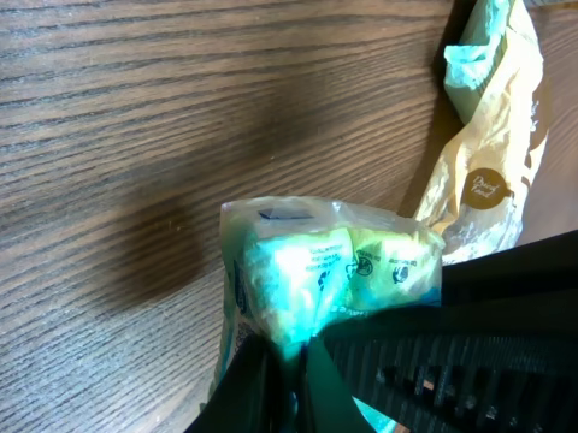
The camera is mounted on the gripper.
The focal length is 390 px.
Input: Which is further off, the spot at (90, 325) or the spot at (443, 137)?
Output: spot at (443, 137)
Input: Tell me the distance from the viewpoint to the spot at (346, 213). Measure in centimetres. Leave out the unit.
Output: 9
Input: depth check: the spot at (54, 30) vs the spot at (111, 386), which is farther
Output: spot at (111, 386)
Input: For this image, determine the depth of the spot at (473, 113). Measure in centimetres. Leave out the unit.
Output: 22
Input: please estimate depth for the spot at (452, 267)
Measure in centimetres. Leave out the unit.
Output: 10
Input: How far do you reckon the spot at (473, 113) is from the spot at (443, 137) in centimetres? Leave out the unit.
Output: 3
